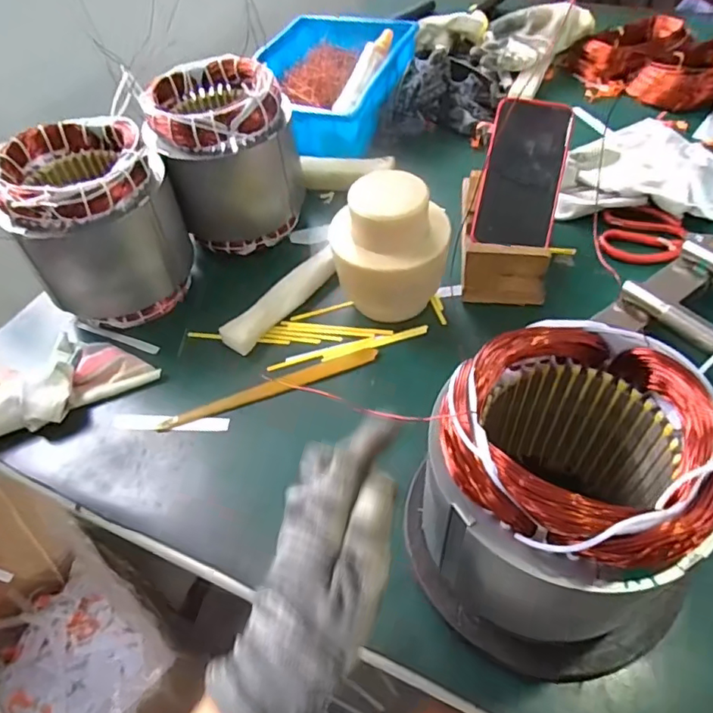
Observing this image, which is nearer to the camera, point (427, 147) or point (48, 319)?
point (48, 319)

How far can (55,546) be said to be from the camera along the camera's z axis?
0.907 meters

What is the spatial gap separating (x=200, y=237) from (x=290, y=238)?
0.338 feet

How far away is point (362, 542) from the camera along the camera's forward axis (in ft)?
0.846

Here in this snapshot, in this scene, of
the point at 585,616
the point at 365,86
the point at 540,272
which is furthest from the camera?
the point at 365,86

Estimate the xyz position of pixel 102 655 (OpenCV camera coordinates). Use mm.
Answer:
(-404, 477, 860)

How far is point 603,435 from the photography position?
14.19 inches

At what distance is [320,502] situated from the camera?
10.90 inches

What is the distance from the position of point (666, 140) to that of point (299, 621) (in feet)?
2.410

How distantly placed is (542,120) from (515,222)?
106 millimetres

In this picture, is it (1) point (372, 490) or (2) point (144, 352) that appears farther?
(2) point (144, 352)

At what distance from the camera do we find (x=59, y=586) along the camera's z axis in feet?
2.998

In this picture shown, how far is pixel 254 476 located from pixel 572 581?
0.285 metres

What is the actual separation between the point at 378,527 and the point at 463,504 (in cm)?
5.2

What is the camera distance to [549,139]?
57.4 centimetres

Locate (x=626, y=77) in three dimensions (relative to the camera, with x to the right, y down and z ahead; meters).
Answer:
(0.397, -0.410, 0.829)

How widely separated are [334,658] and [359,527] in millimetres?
57

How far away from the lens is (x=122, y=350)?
54.8 centimetres

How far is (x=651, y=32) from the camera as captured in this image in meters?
0.865

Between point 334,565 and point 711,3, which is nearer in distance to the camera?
point 334,565

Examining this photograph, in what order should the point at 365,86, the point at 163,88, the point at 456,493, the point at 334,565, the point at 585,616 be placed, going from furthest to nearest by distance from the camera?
1. the point at 365,86
2. the point at 163,88
3. the point at 585,616
4. the point at 456,493
5. the point at 334,565

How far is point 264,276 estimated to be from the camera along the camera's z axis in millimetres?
657

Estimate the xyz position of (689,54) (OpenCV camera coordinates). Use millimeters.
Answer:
(483, -438, 820)
